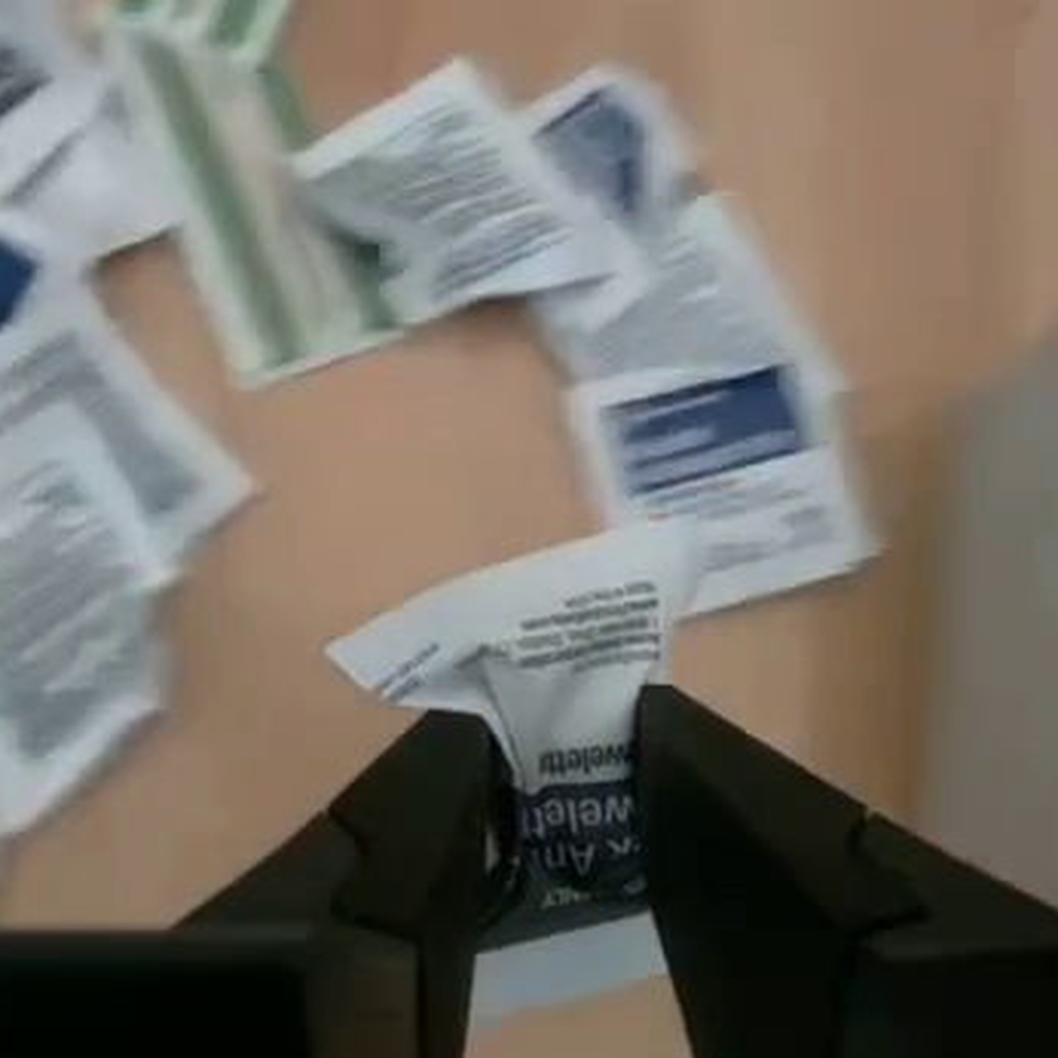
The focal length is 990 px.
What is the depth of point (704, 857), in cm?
8.0
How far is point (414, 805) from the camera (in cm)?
7.4
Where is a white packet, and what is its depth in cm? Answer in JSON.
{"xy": [530, 643], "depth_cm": 10.9}
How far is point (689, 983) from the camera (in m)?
0.085
